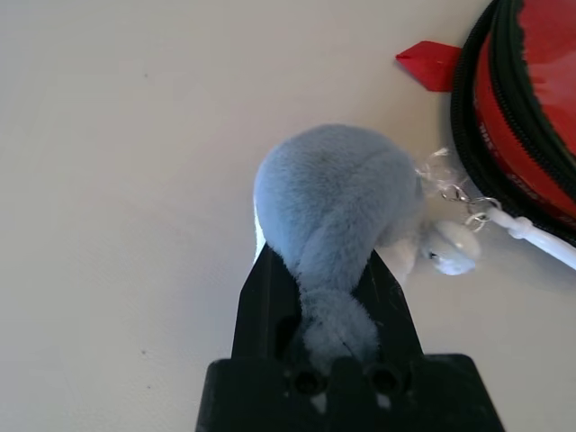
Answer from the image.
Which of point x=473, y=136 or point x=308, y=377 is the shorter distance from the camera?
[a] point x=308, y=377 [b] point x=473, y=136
a
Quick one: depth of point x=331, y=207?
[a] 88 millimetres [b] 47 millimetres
a
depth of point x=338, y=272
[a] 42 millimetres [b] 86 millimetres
b
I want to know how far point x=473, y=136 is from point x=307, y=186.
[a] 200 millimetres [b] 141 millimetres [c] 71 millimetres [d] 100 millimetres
d
